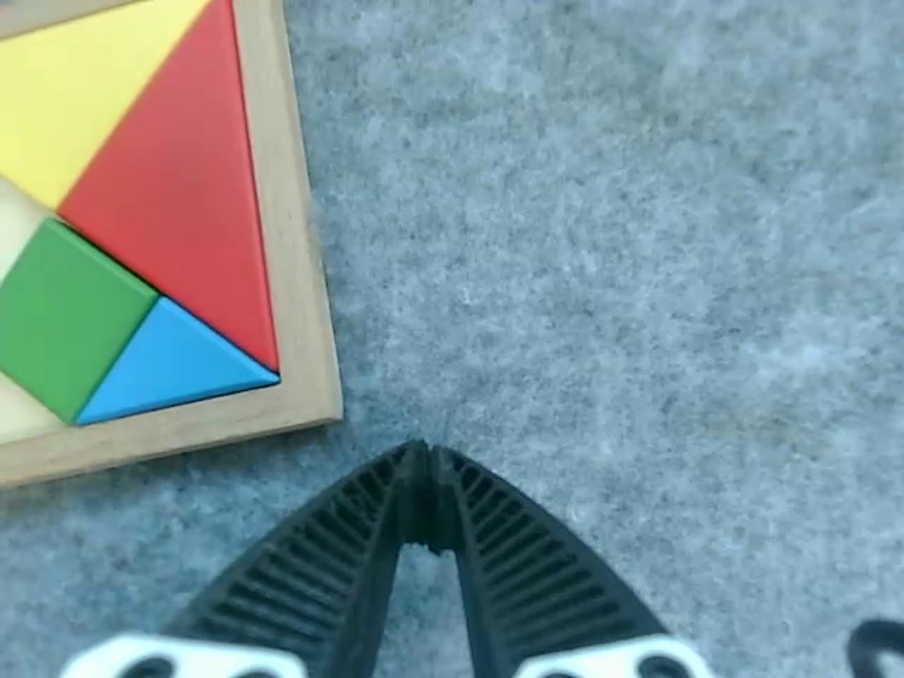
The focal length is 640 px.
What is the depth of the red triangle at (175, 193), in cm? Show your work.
Actual size ≈ 4.7 cm
Edges: (61, 208), (253, 183)
Size in the image = √((253 - 61)² + (208 - 183)²) = 194 px
Distance from the camera = focal length × actual size / size in the image = 640 × 4.7 / 194 = 15.5 cm
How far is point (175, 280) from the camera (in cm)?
14.3
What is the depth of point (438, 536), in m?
0.118
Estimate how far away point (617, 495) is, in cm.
13.2
